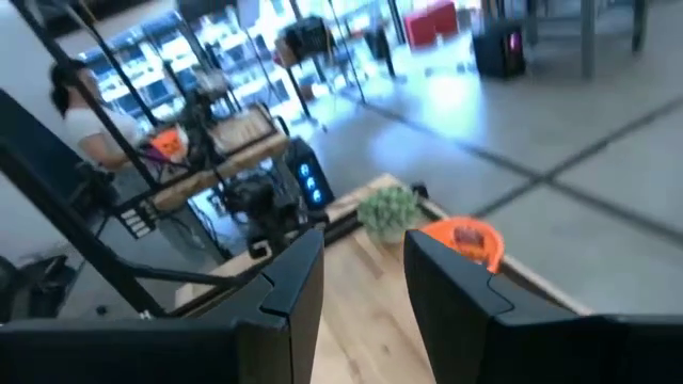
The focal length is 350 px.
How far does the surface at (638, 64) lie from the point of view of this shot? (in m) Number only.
2.99
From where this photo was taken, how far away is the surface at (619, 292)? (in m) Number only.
1.44
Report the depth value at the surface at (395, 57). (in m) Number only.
4.84
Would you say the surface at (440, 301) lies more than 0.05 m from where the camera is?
yes
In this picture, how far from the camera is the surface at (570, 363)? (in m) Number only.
0.04
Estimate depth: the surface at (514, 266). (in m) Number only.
0.72
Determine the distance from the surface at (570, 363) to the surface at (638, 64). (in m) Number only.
4.07
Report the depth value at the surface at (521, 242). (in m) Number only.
1.87
